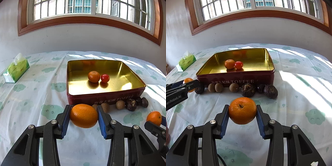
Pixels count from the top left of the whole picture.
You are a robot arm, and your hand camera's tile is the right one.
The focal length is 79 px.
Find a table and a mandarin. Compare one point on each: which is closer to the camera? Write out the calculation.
Table: at (300, 89), depth ≈ 17.8 cm
Mandarin: at (242, 110), depth ≈ 9.6 cm
Comparison: 9.6 < 17.8
Closer to the camera: mandarin
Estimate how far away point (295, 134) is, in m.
0.051
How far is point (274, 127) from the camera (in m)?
0.065
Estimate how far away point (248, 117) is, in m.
0.095
